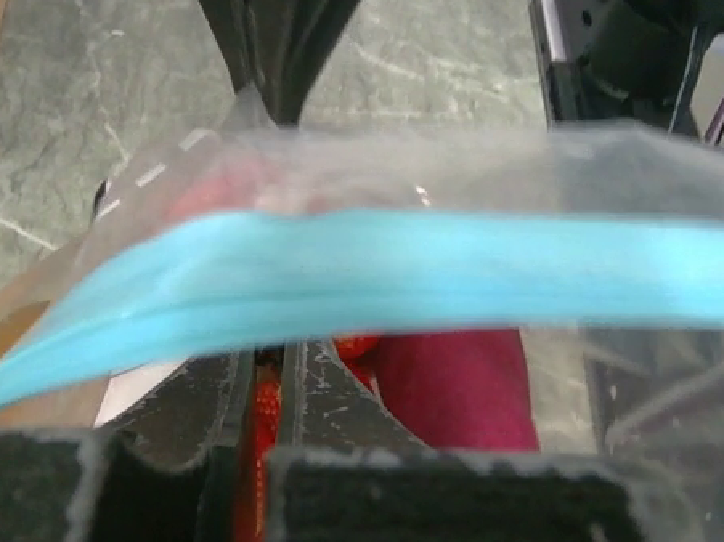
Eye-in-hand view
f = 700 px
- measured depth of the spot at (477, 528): 33 mm.
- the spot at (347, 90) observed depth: 430 mm.
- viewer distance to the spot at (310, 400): 90 mm.
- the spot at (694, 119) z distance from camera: 434 mm.
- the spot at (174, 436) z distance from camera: 76 mm.
